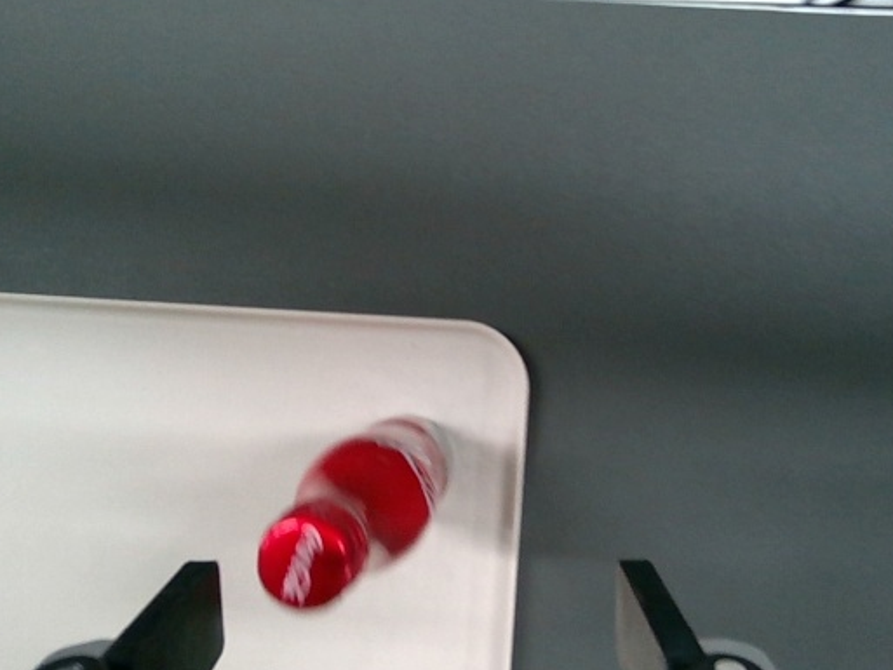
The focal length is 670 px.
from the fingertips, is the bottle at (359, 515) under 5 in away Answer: Yes.
